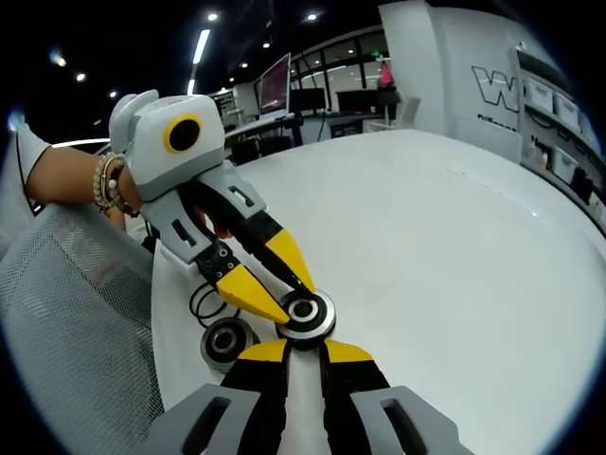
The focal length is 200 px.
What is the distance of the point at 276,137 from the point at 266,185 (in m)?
2.252

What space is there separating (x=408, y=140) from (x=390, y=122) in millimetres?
1697

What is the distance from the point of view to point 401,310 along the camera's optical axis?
0.134m

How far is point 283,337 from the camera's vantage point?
0.400ft

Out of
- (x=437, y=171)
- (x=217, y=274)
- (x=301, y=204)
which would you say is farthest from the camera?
(x=437, y=171)

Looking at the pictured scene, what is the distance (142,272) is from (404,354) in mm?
342

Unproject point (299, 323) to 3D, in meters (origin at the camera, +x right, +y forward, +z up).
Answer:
(-0.004, 0.120, -0.052)

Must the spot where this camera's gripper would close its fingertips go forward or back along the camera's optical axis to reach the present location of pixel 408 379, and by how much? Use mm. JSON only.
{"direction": "back", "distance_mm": 33}

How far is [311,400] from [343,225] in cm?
18.2

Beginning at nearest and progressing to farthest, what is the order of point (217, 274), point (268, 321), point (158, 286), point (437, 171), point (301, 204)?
point (217, 274), point (268, 321), point (158, 286), point (301, 204), point (437, 171)

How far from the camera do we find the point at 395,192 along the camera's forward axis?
27.8cm

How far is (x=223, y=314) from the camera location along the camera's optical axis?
0.153 meters

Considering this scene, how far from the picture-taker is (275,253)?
0.433 feet

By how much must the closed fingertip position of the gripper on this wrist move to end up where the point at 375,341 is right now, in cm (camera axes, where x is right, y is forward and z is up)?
(4.4, -0.6, -0.6)

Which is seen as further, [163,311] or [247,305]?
[163,311]

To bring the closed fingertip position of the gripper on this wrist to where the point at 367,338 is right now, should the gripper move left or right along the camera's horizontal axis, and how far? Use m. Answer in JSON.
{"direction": "right", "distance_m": 0.039}

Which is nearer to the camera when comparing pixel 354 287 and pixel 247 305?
pixel 247 305

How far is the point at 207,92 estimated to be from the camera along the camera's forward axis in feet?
12.005

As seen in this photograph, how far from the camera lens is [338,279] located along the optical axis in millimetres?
169

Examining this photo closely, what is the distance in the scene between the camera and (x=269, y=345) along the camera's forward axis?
0.311ft

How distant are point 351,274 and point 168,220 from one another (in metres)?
0.151

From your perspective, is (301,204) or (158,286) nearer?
(158,286)

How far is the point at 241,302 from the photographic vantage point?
0.112 metres

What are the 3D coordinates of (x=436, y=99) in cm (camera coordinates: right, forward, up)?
(129.8, 129.4, 142.1)

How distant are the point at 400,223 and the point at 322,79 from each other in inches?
172.61

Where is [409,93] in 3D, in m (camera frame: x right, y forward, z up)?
(1.091, 1.464, 1.559)

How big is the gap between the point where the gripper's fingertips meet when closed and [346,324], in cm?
2.7
